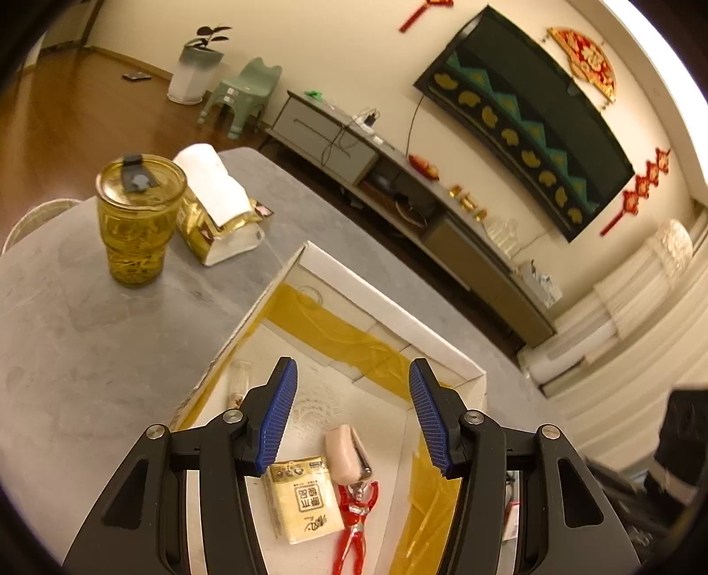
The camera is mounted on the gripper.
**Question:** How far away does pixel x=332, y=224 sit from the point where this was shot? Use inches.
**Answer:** About 19.1 inches from the camera.

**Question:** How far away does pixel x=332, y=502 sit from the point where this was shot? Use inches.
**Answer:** About 6.9 inches from the camera.

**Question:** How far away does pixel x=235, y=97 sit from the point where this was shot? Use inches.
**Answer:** About 47.6 inches from the camera.

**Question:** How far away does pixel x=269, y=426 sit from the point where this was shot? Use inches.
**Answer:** About 3.0 inches from the camera.

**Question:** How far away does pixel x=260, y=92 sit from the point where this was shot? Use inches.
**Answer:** About 51.5 inches from the camera.

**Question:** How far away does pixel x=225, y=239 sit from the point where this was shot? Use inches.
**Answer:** About 10.6 inches from the camera.

